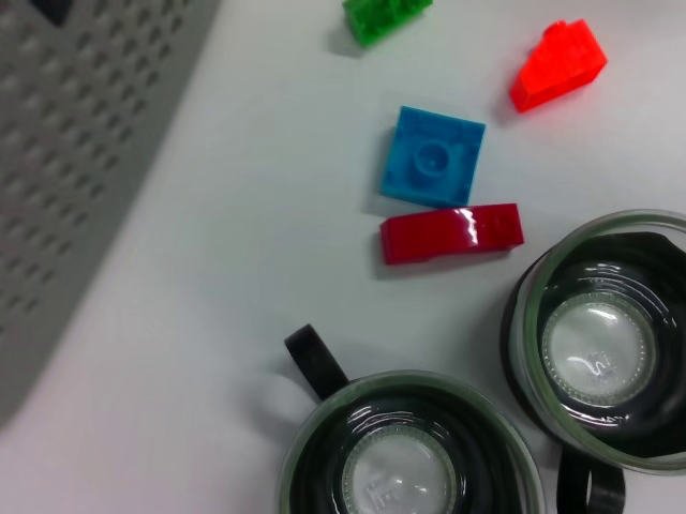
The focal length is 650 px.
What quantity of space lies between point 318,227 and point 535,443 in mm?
110

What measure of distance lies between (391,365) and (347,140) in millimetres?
87

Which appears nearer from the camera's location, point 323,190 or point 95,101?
point 95,101

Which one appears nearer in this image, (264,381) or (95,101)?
(95,101)

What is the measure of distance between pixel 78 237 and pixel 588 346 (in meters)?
0.178

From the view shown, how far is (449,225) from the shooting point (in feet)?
0.764

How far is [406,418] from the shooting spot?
0.703ft

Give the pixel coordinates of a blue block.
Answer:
(432, 156)

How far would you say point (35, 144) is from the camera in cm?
17.1

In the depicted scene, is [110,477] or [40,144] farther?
[110,477]

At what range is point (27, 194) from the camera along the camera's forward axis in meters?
0.177

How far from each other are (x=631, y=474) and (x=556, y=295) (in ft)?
0.219

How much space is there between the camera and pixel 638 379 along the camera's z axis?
22.9cm

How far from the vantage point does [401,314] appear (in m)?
0.240

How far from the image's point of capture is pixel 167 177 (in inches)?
9.91

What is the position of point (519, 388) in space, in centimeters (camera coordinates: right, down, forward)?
(5.8, 4.0, 20.7)

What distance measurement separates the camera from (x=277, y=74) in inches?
10.15

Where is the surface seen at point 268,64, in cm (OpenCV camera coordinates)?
(-2.7, -7.8, 25.9)
